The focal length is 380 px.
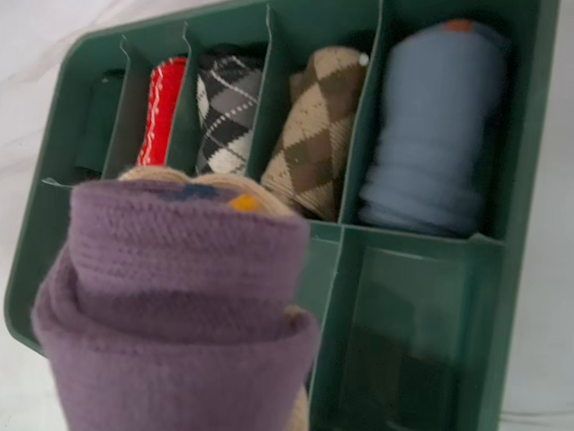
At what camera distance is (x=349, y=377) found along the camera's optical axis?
25.2 centimetres

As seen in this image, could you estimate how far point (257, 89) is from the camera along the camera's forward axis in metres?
0.240

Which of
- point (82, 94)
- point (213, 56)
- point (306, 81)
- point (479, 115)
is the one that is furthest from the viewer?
point (82, 94)

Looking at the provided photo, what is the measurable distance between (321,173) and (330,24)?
0.279 ft

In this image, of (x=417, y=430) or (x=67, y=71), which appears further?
(x=67, y=71)

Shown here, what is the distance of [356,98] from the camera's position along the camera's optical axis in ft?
0.724

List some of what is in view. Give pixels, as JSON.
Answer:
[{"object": "socks", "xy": [181, 348]}]

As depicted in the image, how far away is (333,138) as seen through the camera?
0.217m

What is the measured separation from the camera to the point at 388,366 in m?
0.248

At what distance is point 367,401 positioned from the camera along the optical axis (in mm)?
246

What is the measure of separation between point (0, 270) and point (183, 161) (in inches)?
12.41

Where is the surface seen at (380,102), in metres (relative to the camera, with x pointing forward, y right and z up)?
(0.224, 0.044, 0.055)

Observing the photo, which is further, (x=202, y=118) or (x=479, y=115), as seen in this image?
(x=202, y=118)

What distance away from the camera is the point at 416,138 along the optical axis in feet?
0.675

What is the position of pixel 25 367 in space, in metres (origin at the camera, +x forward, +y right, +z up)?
(0.342, -0.273, -0.153)

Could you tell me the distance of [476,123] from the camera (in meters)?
0.203

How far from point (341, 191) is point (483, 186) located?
60 millimetres

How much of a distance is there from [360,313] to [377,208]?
79 mm
